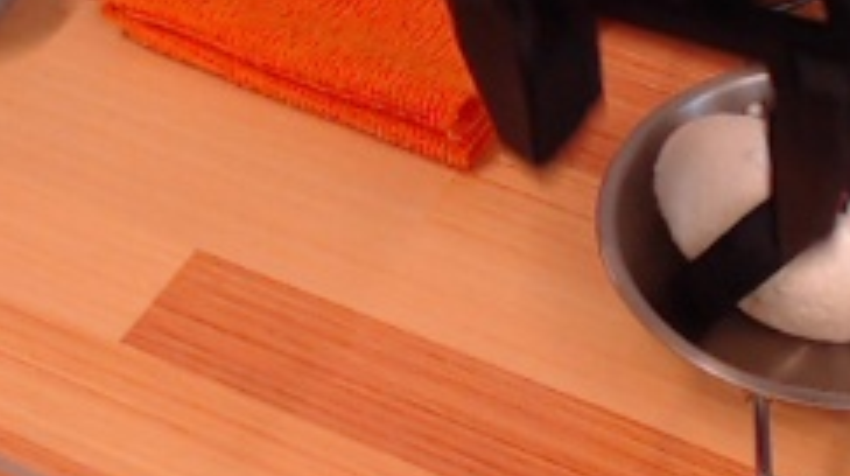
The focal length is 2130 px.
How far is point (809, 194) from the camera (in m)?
0.377
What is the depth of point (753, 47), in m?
0.371
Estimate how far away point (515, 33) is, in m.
0.388
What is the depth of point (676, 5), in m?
0.375
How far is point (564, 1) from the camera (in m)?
0.389
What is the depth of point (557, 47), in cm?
40.6
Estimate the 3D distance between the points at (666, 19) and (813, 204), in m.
0.042
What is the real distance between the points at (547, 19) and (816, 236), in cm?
6.4
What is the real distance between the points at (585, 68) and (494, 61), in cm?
3.1
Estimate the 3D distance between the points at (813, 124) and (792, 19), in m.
0.020
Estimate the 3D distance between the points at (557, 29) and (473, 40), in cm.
1.9
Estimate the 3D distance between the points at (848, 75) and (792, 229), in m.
0.043
